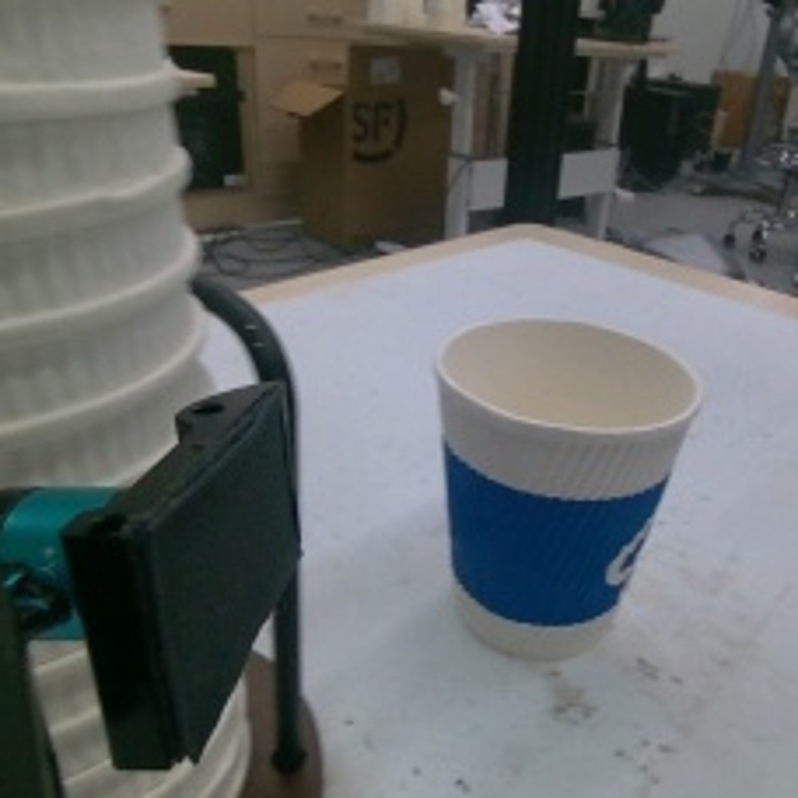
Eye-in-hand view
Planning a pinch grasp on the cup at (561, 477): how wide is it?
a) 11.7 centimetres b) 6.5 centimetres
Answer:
b
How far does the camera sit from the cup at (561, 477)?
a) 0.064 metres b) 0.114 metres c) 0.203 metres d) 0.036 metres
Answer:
c
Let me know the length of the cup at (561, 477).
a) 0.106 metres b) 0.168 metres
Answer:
a
